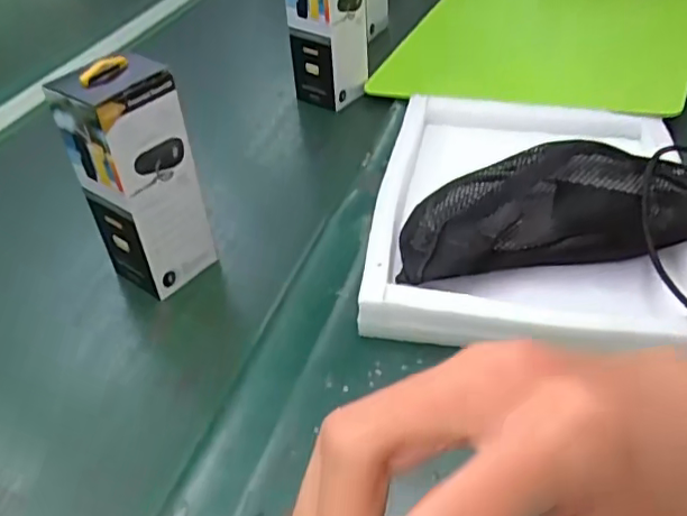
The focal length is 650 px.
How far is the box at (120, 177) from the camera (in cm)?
58.1
